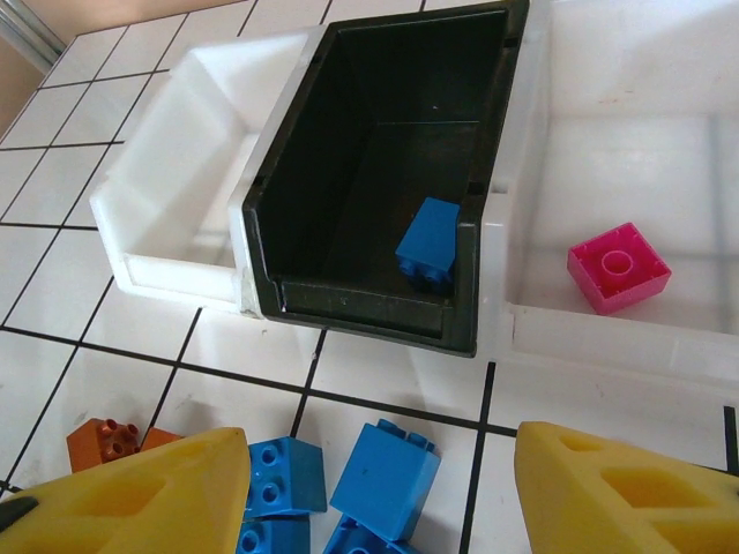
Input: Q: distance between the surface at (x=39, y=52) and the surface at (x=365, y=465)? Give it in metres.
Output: About 0.739 m apart.
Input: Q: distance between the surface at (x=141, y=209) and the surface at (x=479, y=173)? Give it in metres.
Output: About 0.231 m apart.
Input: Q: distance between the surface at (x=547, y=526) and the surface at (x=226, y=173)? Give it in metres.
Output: About 0.351 m apart.
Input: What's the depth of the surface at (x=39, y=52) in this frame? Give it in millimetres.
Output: Roughly 625 mm.
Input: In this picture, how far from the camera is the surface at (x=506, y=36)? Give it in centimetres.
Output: Looks like 22.6 cm.
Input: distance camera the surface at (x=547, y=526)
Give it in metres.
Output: Approximately 0.077 m.
